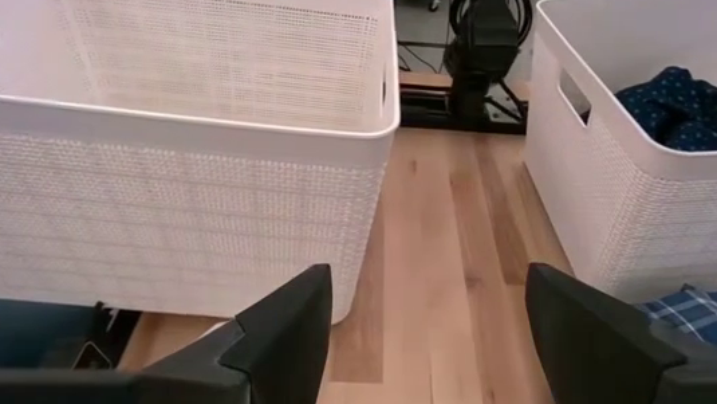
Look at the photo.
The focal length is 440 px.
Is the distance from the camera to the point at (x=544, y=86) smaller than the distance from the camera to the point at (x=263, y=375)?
No.
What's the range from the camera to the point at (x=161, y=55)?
Roughly 52 cm.
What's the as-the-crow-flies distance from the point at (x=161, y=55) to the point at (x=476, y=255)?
Roughly 44 cm.
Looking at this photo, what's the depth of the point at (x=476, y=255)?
Roughly 50 cm.
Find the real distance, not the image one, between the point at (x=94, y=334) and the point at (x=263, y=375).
Roughly 38 cm.
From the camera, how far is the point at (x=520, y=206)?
Roughly 56 cm.
